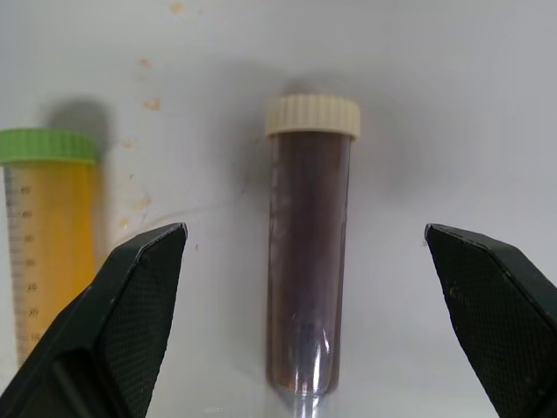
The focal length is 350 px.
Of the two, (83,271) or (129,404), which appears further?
(83,271)

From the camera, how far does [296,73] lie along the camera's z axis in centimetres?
13.8

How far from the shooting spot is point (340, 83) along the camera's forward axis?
13.6 cm

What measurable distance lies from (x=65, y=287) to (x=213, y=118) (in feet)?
0.293

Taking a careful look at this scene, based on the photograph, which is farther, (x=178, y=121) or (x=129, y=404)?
(x=178, y=121)

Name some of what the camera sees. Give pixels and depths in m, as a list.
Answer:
- cream cap [312,115]: 0.116 m

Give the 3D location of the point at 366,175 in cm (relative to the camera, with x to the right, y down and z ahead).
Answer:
(3.4, -1.3, 13.4)

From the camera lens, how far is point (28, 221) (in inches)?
5.02

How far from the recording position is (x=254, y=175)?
0.465 ft

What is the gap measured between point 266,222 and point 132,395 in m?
0.086

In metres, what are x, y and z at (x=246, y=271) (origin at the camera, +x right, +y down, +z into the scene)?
(-0.013, 0.026, 0.142)

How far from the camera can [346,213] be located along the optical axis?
130 mm

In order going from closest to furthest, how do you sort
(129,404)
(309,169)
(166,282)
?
1. (129,404)
2. (166,282)
3. (309,169)

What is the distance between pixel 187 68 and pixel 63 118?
0.058 m

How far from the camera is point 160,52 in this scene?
144mm

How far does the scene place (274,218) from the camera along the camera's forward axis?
0.125 meters

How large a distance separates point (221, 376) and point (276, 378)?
0.096 ft

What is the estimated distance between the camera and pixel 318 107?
0.384ft
